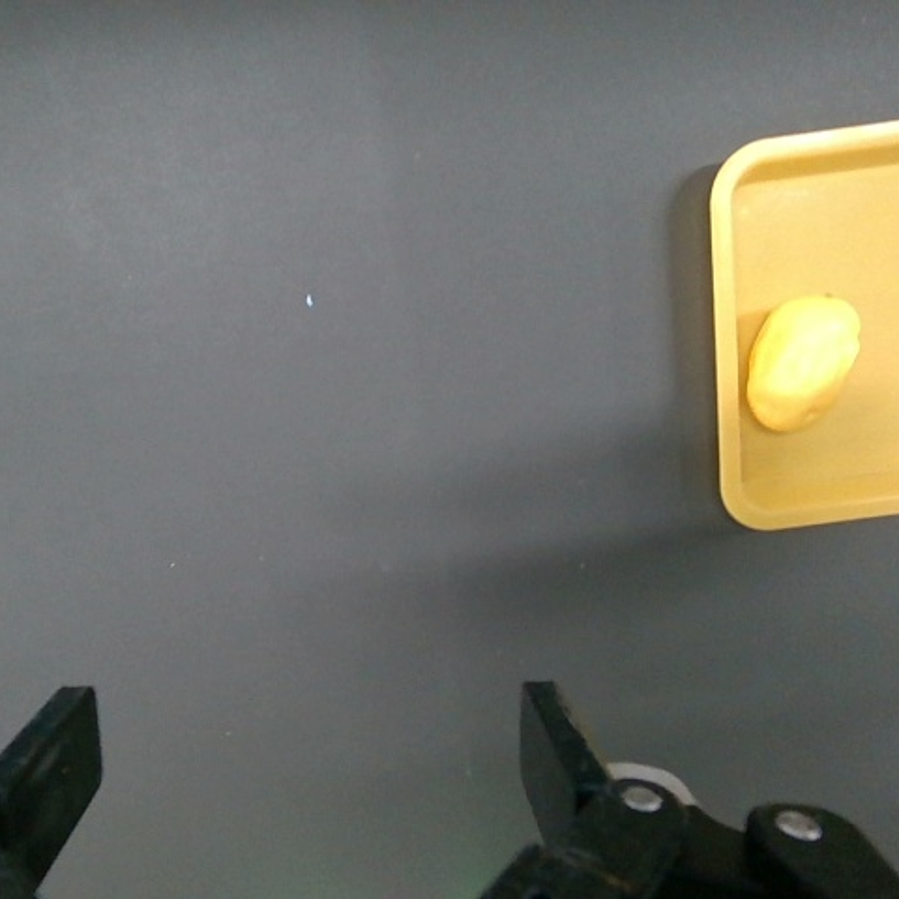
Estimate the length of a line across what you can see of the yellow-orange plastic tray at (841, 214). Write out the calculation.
Actual size ≈ 26.6 cm
Edge pixels: (831, 130), (831, 521)
Apparent size = 521 - 130 = 391 px
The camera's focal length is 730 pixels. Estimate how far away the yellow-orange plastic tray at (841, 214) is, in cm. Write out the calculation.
Depth = focal length * actual size / apparent size = 730 * 26.6 / 391 = 49.7 cm
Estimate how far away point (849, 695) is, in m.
0.57
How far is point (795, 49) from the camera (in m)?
0.48
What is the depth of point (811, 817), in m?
0.10
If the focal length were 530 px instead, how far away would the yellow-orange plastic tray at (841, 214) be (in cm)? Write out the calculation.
Depth = focal length * actual size / apparent size = 530 * 26.6 / 391 = 36.1 cm
